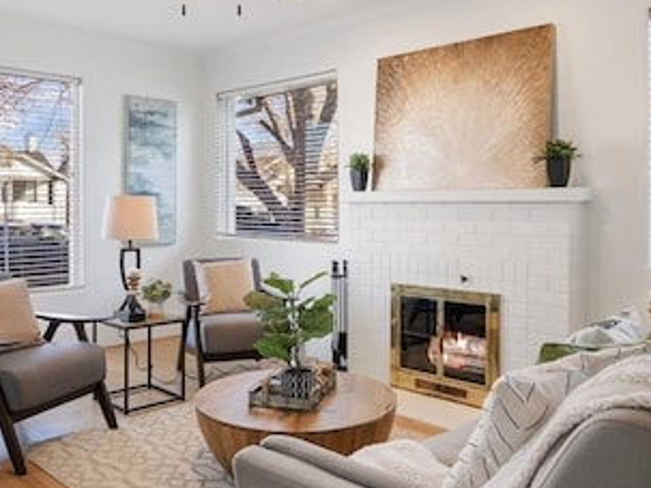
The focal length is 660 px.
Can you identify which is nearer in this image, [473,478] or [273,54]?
[473,478]

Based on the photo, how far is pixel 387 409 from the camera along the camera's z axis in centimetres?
286

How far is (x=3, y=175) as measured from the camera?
16.2 feet

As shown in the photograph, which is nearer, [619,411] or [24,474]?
[619,411]

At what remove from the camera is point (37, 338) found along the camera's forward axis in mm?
3538

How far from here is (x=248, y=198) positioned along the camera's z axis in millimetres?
5906

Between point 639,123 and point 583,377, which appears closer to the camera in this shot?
point 583,377

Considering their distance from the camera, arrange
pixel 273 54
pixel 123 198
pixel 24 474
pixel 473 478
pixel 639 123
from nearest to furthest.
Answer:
pixel 473 478, pixel 24 474, pixel 639 123, pixel 123 198, pixel 273 54

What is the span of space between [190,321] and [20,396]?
1450mm

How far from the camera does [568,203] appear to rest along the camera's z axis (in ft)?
12.2

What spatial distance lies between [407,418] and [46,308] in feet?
9.89

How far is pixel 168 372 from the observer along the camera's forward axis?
4.83 metres

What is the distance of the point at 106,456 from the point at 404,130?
2.79 metres

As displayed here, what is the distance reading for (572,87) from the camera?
3.86 metres

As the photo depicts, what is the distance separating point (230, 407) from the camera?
9.50 ft

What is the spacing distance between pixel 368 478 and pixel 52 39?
4.79 m

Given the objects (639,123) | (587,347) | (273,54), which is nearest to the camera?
(587,347)

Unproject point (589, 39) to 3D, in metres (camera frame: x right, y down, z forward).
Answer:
(1.47, -1.15, 3.80)

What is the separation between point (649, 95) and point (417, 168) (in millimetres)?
1406

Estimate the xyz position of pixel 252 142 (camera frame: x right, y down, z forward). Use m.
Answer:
(-0.67, -0.91, 5.83)

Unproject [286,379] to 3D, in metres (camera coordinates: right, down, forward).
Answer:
(-0.18, 0.60, 2.94)

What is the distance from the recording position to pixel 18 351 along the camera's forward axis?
3.39m

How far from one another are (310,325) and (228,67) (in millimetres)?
3714
